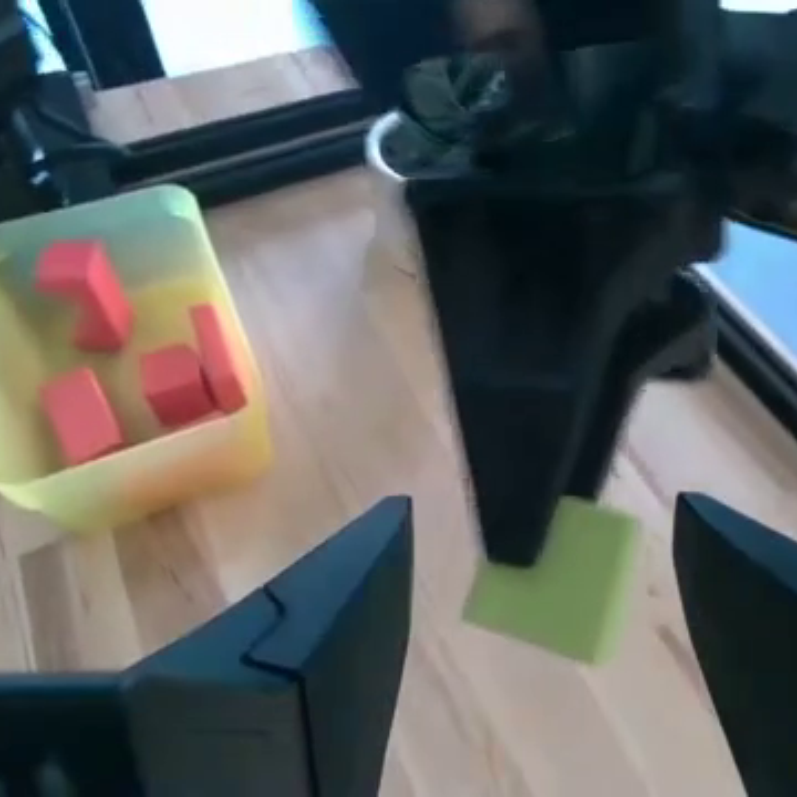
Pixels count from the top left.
Q: Determine whether the orange block near (x=83, y=421) is within 19 inches of the end-effector fingertips.
A: Yep
Q: How far does the translucent yellow tray near (x=167, y=468) sit to either side of the jaws (inches)?
A: Left 6.4 inches
Q: the depth at the translucent yellow tray near (x=167, y=468) (inches)?
A: 13.6 inches
Q: In the wrist cam, what up/down offset separates the end effector's pointing axis from the light green block near (x=550, y=605) (inches)?
A: Down 1.7 inches
Q: What forward distance along the tool axis separates the fingertips from the light green block near (x=550, y=605) (inches)?
A: 1.5 inches
